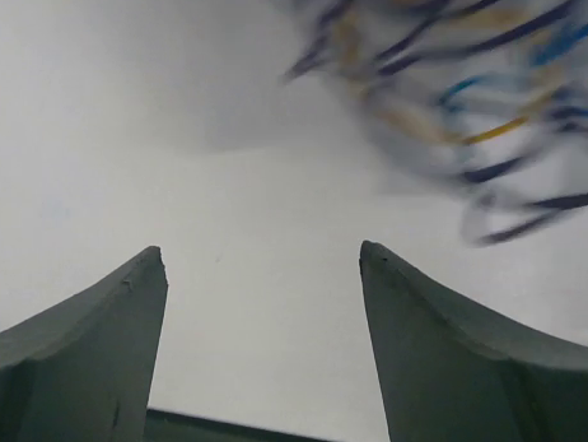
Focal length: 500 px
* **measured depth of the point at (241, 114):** 16.8cm
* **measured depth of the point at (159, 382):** 43.2cm
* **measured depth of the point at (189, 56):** 15.6cm
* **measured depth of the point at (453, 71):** 13.7cm
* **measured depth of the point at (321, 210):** 19.5cm
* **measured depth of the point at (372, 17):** 13.0cm
